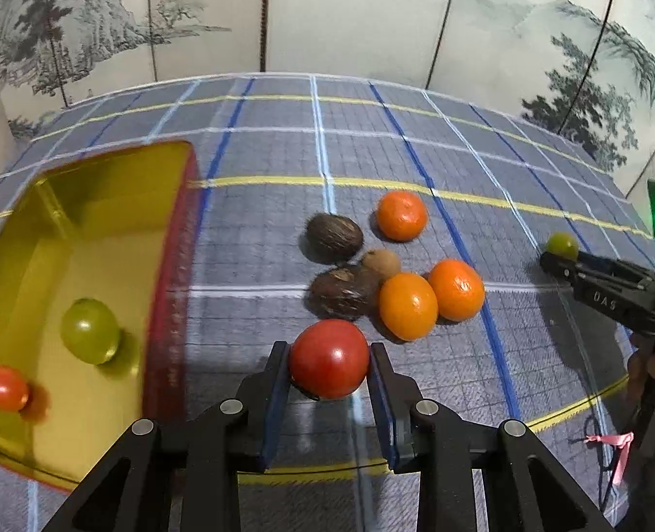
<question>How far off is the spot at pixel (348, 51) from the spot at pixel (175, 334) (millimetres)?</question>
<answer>854 millimetres</answer>
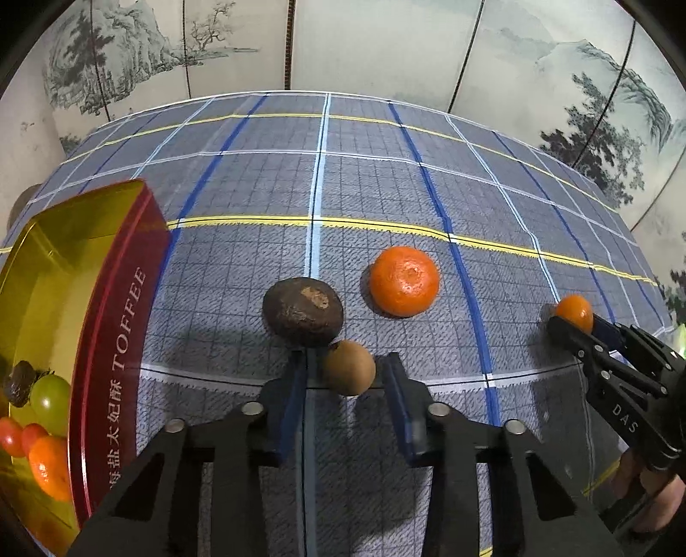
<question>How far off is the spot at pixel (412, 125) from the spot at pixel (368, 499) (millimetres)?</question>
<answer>402 millimetres</answer>
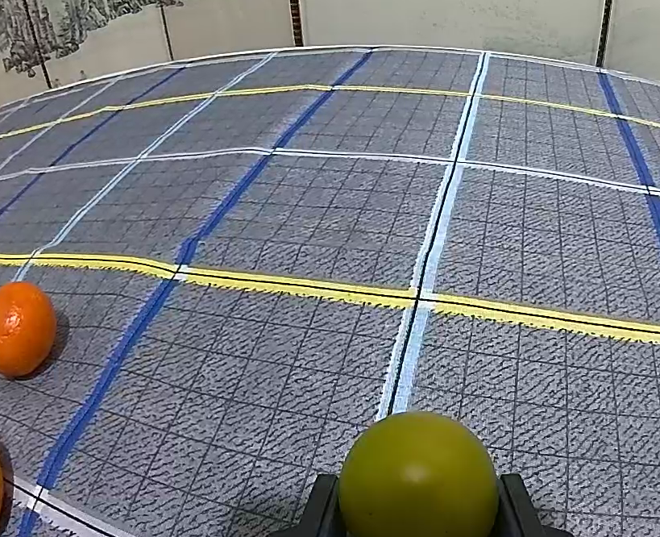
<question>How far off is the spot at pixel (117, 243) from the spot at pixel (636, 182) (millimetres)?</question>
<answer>269 millimetres</answer>
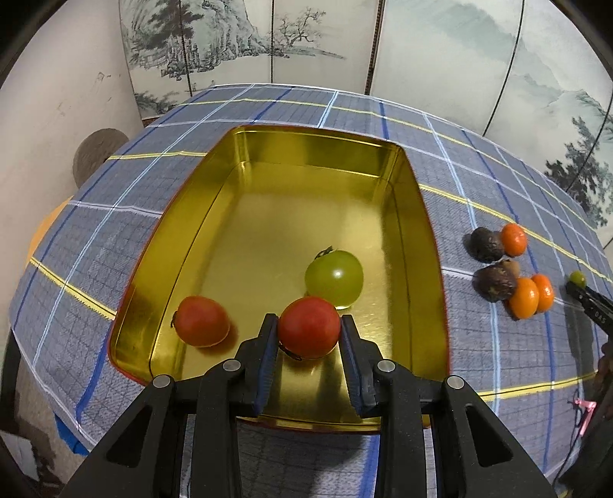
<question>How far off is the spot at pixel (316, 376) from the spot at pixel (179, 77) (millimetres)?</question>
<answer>1488 millimetres</answer>
